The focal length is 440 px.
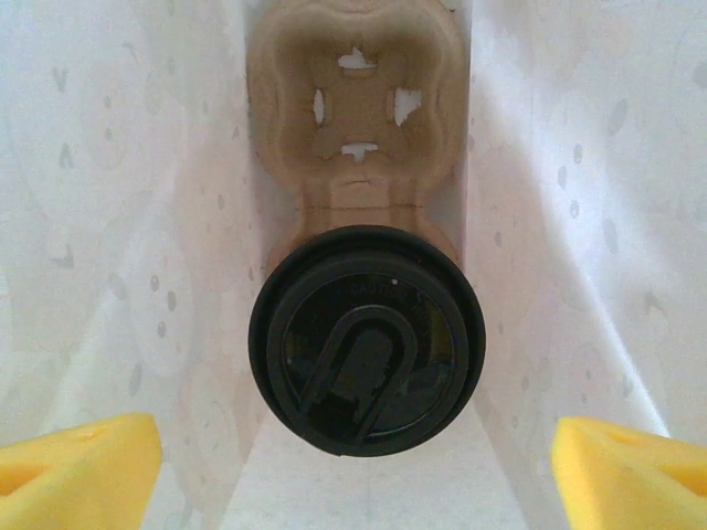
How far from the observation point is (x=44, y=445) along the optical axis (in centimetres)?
7.4

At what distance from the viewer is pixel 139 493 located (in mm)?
87

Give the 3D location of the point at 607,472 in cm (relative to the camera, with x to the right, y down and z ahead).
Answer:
(4.4, 3.5, 7.5)

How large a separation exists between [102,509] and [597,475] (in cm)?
8.8

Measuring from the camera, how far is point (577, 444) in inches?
3.30

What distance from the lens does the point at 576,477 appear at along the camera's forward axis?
0.085 m

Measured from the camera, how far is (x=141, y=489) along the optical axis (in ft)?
0.288

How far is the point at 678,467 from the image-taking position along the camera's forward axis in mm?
70

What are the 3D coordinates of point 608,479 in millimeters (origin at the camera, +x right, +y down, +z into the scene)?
(44, 36, 74)

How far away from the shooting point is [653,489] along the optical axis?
64 millimetres

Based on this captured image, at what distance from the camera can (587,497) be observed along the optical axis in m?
0.081
